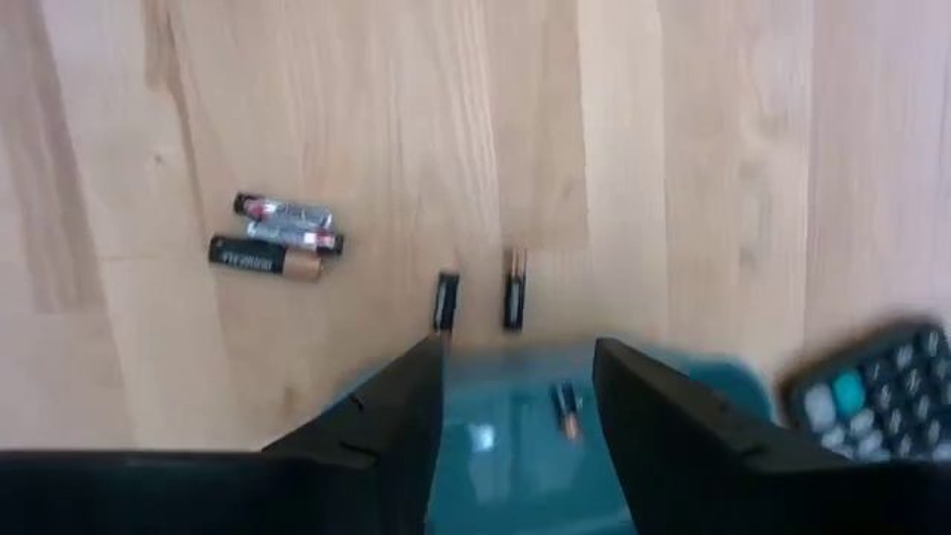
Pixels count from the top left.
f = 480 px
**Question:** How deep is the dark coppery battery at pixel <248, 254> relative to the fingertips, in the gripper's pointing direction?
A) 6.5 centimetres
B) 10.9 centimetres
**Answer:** B)

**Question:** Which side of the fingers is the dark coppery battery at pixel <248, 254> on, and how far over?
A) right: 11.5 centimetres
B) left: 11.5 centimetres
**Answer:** B)

